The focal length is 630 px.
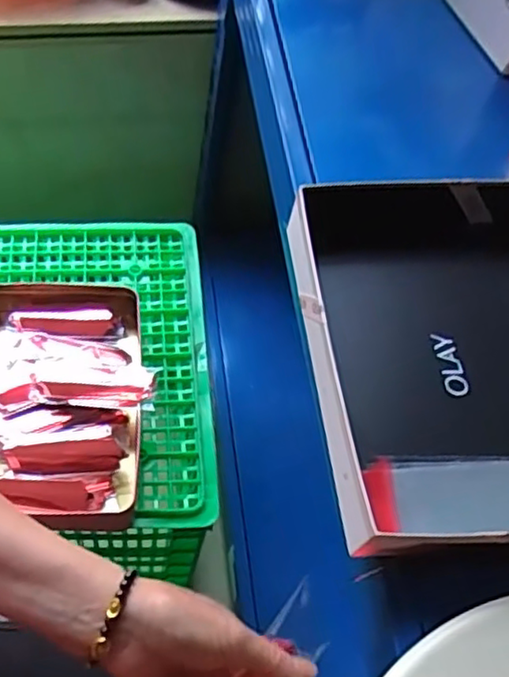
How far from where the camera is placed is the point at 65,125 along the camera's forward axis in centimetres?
125.1

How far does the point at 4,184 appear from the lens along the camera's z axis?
1350mm

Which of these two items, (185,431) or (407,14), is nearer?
(185,431)

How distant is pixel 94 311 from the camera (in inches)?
31.28

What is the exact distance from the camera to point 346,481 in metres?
0.45

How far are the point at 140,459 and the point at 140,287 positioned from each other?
25.8 centimetres

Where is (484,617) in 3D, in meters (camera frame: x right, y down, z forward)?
(0.139, 0.180, 0.415)

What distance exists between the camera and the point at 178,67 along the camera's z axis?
116.5cm

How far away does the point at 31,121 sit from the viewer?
1196 millimetres

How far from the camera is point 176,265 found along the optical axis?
881mm

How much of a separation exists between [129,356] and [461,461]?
0.42m

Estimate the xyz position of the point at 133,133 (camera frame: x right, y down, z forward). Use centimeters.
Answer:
(-26.0, -40.0, 131.9)

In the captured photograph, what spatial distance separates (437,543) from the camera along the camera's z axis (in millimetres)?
415

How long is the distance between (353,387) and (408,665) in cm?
29.2

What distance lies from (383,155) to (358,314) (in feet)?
0.80

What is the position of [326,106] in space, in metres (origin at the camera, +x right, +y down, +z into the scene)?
(0.065, -0.249, 0.786)

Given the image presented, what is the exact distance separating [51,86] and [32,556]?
40.09 inches

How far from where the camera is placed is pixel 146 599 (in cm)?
32.2

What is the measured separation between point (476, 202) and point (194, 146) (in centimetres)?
88.1
